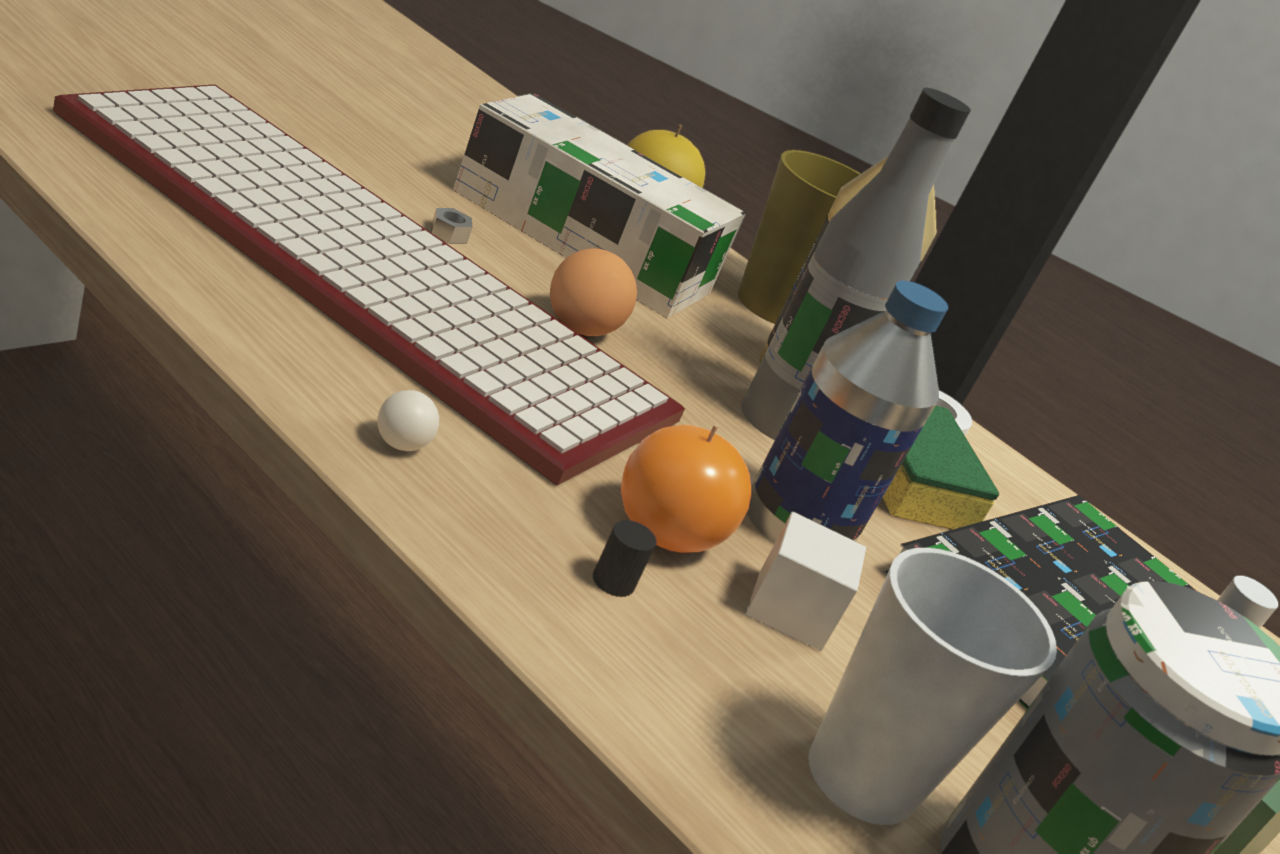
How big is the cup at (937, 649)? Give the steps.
Physical size ~ 12.3 cm
Opposite edges: (815, 779), (1004, 578)
Size in pixels = sqrt((1004 - 815)**2 + (779 - 578)**2) = 276 px
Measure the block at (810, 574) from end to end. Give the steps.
Physical size ~ 5.8 cm
Opposite edges: (783, 632), (832, 531)
Size in pixels = sqrt((832 - 783)**2 + (632 - 531)**2) = 112 px
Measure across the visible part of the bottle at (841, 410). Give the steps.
Physical size ~ 6.7 cm
Opposite edges: (800, 389), (910, 447)
Size in pixels = sqrt((910 - 800)**2 + (447 - 389)**2) = 124 px
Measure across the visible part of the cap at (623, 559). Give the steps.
Physical size ~ 3.8 cm
Opposite edges: (607, 593), (640, 524)
Size in pixels = sqrt((640 - 607)**2 + (593 - 524)**2) = 76 px
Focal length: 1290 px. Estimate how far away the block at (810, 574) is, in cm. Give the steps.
Depth = focal length * physical size / size in pixels = 1290 * 5.8 / 112 = 66.8 cm
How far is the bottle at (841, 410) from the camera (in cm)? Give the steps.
Depth = focal length * physical size / size in pixels = 1290 * 6.7 / 124 = 69.7 cm
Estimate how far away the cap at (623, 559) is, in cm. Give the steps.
Depth = focal length * physical size / size in pixels = 1290 * 3.8 / 76 = 64.5 cm
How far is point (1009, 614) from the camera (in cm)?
56.8
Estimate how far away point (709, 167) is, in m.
3.428
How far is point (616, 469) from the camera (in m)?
0.733
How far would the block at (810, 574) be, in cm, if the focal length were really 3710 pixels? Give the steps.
Depth = focal length * physical size / size in pixels = 3710 * 5.8 / 112 = 192.1 cm
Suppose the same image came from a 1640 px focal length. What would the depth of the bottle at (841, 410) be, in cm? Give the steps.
Depth = focal length * physical size / size in pixels = 1640 * 6.7 / 124 = 88.6 cm
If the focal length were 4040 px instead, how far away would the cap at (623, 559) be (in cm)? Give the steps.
Depth = focal length * physical size / size in pixels = 4040 * 3.8 / 76 = 202.0 cm
